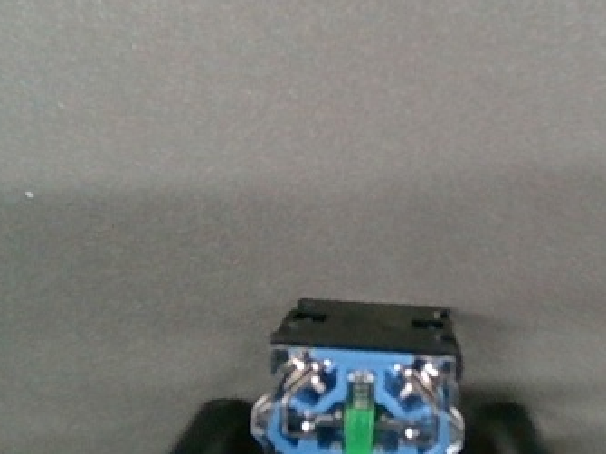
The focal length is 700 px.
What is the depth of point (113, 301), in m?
0.15
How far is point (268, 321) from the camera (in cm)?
14.9
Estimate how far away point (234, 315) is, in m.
0.15
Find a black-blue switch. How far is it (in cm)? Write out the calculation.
Pixel: (359, 433)
Edges: (251, 421), (463, 434)
Span in the image = sqrt((463 - 251)^2 + (434 - 421)^2) = 212 px
True span ≈ 3.8 cm
Distance from the camera = focal length * true span / span in the image = 700 * 3.8 / 212 = 12.5 cm
